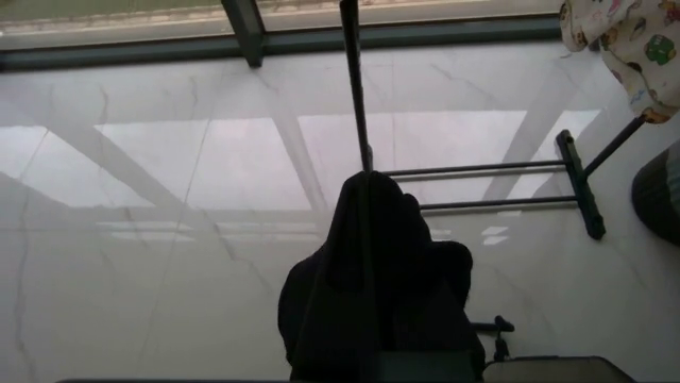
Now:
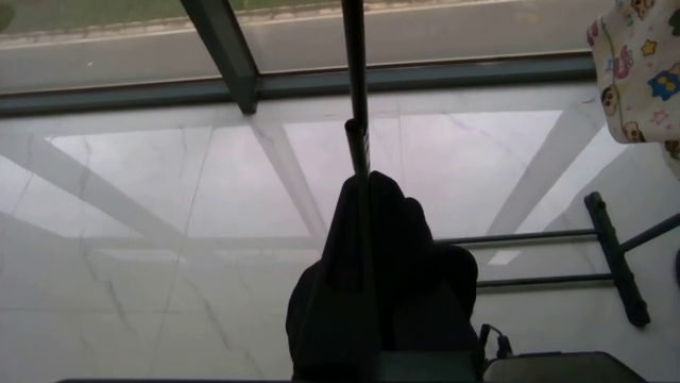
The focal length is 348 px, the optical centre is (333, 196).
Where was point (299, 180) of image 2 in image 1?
[300, 123]
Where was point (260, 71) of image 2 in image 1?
[267, 29]
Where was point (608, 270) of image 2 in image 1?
[572, 193]
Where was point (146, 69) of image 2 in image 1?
[161, 25]
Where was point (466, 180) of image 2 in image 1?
[452, 122]
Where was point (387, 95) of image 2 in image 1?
[382, 50]
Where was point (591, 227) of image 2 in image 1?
[560, 158]
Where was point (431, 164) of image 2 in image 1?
[420, 109]
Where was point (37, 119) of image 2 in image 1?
[58, 74]
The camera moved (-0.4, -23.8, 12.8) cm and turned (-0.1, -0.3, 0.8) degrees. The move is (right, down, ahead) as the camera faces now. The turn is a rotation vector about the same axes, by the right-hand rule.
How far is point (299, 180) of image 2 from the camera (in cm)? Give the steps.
Same point in image 1: (300, 123)
Lens distortion: small
With the camera's turn undone = (300, 123) rotated by (0.1, 0.3, -0.8) degrees = (301, 123)
Parallax in y = 123 - 180 = -57 px
Pixels from centre = 123 - 196 = -73 px
Depth = (focal length × move down - pixels from centre × move ahead) / parallax = (348 × (-23.8) - (-73) × 12.8) / (-57) = (-8282.4 - (-934.4)) / (-57) = -7348 / (-57) = 128.9 cm
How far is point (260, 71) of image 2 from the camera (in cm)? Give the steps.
Same point in image 1: (267, 29)
Lens distortion: small
With the camera's turn undone = (267, 29) rotated by (0.1, 0.3, -0.8) degrees = (267, 29)
Parallax in y = 29 - 71 = -42 px
Pixels from centre = 29 - 196 = -167 px
Depth = (focal length × move down - pixels from centre × move ahead) / parallax = (348 × (-23.8) - (-167) × 12.8) / (-42) = (-8282.4 - (-2137.6)) / (-42) = -6144.8 / (-42) = 146.3 cm
